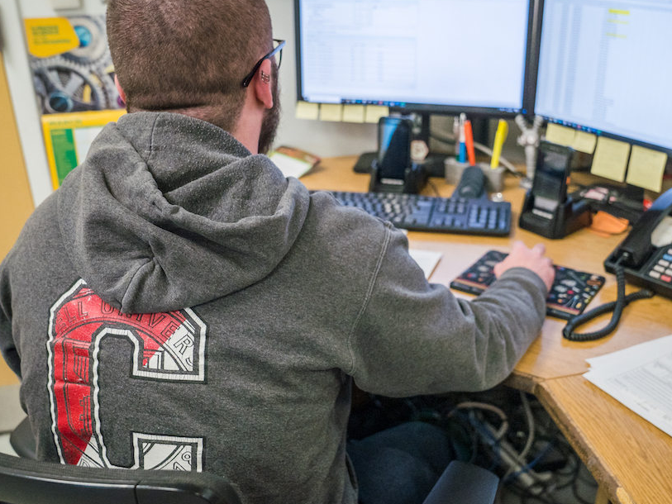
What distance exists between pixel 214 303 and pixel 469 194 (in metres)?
0.95

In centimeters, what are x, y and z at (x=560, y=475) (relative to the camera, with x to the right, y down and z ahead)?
(61, 61, 182)

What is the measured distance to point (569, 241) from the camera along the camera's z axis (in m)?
1.42

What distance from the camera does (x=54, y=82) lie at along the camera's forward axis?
71.4 inches

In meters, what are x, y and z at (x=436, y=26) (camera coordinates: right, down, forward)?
(0.24, -0.53, 1.59)

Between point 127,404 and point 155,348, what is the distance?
0.08 metres

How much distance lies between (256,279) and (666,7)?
1005mm

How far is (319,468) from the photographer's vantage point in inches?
35.8

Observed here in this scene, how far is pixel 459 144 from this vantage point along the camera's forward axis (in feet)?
5.77

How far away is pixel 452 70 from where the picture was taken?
163 cm

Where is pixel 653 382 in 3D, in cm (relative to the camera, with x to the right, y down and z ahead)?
(47, 19, 97)

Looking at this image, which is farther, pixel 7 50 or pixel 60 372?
pixel 7 50

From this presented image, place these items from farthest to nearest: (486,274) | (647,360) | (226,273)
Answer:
1. (486,274)
2. (647,360)
3. (226,273)

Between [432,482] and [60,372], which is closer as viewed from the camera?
[60,372]

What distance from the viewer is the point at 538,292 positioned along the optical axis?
44.5 inches

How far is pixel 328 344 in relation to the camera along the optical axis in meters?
0.81

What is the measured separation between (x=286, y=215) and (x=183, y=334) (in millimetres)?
179

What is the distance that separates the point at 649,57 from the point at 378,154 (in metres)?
0.71

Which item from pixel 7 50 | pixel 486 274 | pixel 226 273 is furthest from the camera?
pixel 7 50

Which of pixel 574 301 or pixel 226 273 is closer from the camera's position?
pixel 226 273

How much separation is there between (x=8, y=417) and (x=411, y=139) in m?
1.48

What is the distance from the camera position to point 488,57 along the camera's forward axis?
1.59 meters

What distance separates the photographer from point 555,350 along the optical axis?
1069 millimetres
